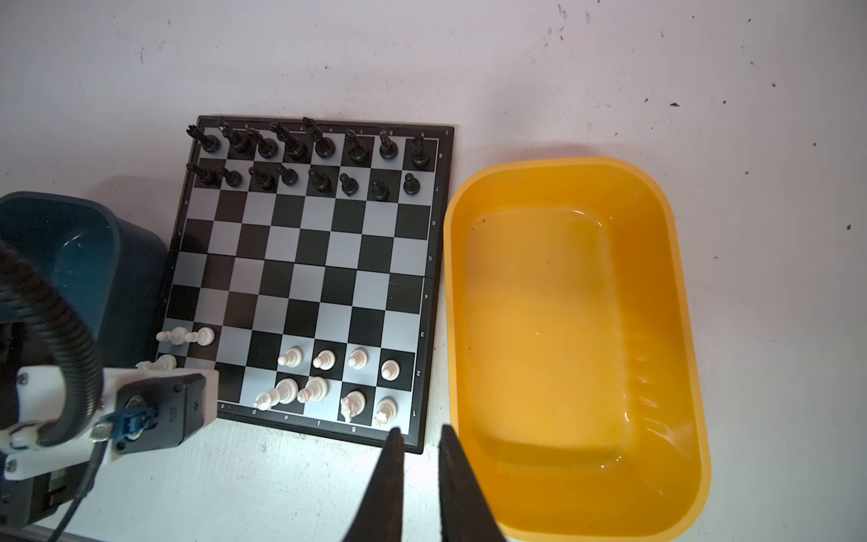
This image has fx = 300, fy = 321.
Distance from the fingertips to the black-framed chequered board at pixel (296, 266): 0.239 metres.
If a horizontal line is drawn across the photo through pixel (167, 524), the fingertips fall above it.
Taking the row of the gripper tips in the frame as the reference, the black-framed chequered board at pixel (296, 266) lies above it.
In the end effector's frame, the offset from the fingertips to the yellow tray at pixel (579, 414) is 0.143 metres to the right, 0.135 metres down and 0.118 metres forward.
